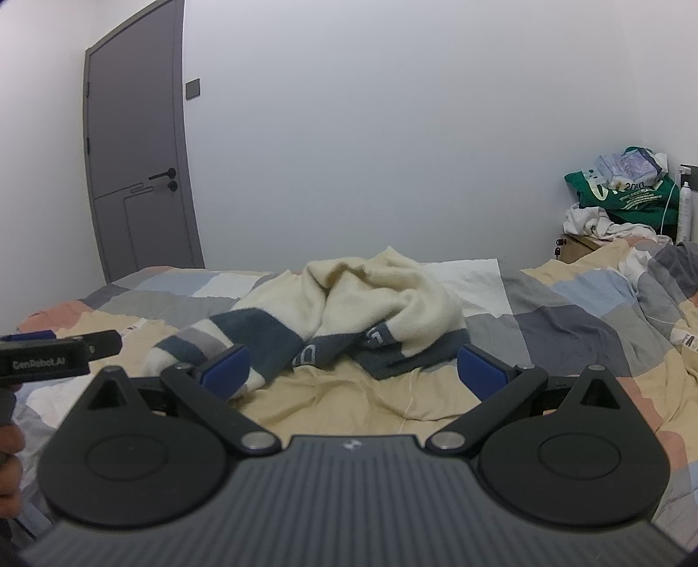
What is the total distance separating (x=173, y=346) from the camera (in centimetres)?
38.5

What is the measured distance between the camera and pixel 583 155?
3.255ft

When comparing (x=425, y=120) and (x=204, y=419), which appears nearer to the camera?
(x=204, y=419)

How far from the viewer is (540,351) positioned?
0.42 metres

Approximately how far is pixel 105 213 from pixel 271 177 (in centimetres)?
120.9

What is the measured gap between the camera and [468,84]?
3.325 ft

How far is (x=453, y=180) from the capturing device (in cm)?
114.5

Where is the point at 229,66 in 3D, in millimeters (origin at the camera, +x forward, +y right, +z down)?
(1138, -554, -893)

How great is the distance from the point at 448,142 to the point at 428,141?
0.08 meters

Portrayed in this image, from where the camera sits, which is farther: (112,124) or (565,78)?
(112,124)

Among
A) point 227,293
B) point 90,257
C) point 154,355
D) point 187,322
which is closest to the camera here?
point 154,355

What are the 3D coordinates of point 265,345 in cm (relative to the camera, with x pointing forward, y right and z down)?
(45.0, -13.1, 10.8)

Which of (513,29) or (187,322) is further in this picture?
(513,29)

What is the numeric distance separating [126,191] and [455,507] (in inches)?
77.48

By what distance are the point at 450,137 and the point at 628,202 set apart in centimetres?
69.4

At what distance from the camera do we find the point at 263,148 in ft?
4.06

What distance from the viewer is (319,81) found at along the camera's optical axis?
1110 mm

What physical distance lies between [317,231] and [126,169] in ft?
3.87

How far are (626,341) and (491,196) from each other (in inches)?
33.77

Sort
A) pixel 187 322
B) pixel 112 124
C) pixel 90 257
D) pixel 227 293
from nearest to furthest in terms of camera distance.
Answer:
pixel 187 322, pixel 227 293, pixel 112 124, pixel 90 257

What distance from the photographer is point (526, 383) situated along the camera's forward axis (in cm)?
7.6

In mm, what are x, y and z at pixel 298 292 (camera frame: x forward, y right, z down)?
(582, -104, 39)

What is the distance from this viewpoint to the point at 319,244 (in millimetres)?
1325
